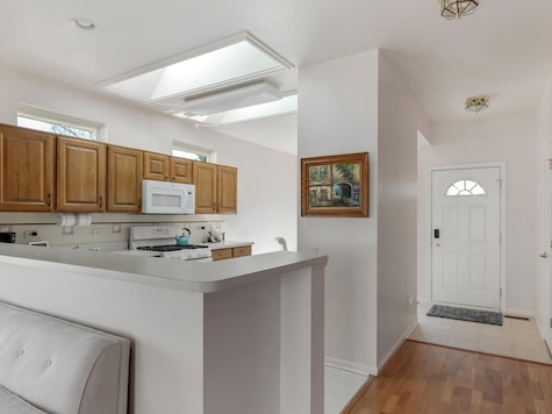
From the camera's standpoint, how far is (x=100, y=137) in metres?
4.18

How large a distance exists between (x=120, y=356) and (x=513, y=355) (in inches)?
131

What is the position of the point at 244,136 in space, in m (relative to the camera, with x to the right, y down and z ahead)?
(-0.52, -1.18, 5.98)

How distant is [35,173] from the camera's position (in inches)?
128

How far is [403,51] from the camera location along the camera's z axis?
9.41ft

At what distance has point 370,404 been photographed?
2287mm

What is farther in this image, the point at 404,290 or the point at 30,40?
the point at 404,290

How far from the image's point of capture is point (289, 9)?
7.70 feet

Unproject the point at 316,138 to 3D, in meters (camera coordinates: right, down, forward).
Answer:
(0.37, -0.60, 3.13)

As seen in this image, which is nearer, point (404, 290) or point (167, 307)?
point (167, 307)

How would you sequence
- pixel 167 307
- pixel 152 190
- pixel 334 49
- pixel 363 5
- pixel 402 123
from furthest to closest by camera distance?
pixel 152 190, pixel 402 123, pixel 334 49, pixel 363 5, pixel 167 307

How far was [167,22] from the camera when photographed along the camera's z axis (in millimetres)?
2569

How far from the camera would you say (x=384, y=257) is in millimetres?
2923

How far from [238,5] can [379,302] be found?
2422 mm

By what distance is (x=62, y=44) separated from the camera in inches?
116

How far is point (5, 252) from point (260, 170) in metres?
4.73

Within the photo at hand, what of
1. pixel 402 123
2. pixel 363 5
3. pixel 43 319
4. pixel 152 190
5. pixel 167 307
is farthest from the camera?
pixel 152 190

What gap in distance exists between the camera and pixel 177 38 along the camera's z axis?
9.18 feet

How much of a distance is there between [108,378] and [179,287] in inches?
23.6

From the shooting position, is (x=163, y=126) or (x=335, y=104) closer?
(x=335, y=104)

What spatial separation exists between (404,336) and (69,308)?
306cm

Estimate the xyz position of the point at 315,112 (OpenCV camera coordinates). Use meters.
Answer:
(0.36, -0.84, 3.15)

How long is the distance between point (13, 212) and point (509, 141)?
5.68m
